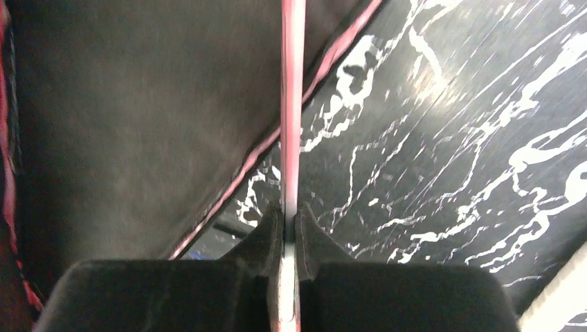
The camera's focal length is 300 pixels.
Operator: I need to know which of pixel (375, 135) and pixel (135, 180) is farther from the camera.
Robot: Pixel (135, 180)
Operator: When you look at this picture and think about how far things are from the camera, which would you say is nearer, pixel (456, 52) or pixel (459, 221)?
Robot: Pixel (456, 52)
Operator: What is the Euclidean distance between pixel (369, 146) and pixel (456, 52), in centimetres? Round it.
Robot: 8 centimetres
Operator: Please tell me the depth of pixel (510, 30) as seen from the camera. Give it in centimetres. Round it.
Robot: 15 centimetres
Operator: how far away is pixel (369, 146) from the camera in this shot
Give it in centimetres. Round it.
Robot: 22 centimetres
